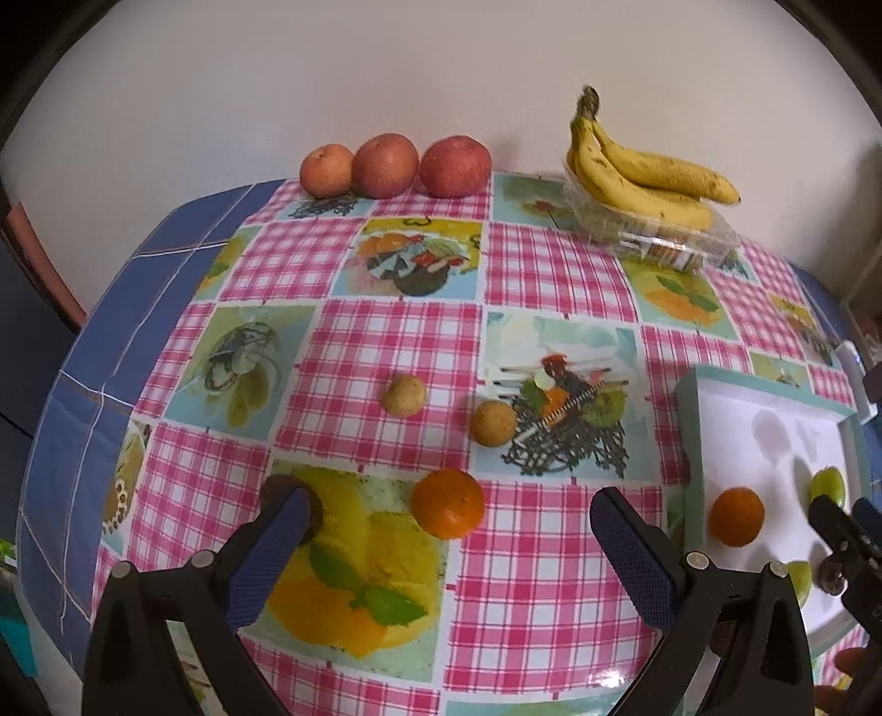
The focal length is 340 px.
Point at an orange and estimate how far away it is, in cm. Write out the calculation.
Location: (448, 498)
Edge pixels: (419, 525), (477, 482)
Apparent size = sqrt((477 - 419)^2 + (525 - 482)^2) = 72 px
True size: about 3.5 cm
Depth = focal length * true size / apparent size = 340 * 3.5 / 72 = 16.5 cm
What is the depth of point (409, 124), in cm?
32.9
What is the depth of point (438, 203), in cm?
32.6
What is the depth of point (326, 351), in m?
0.228
